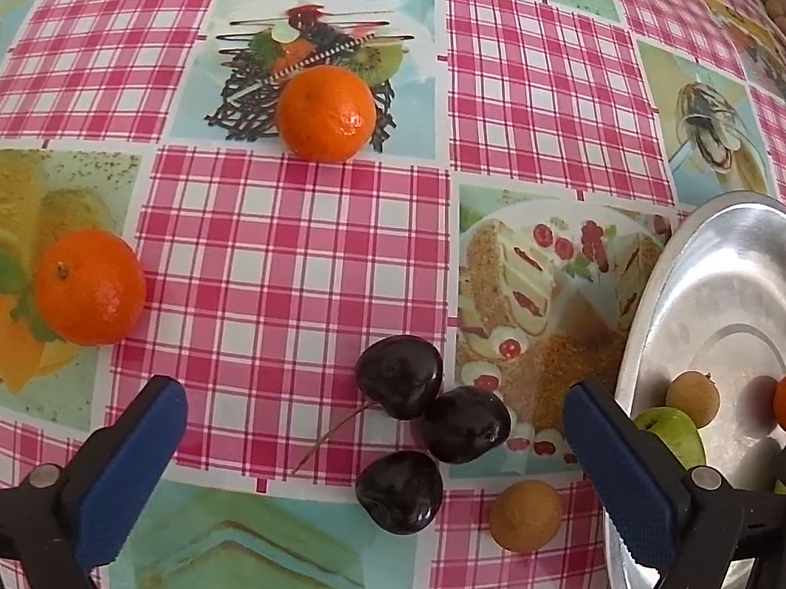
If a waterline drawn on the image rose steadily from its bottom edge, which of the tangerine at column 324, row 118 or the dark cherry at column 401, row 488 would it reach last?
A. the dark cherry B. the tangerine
B
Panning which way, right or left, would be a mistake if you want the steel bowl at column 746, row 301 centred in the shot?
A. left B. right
A
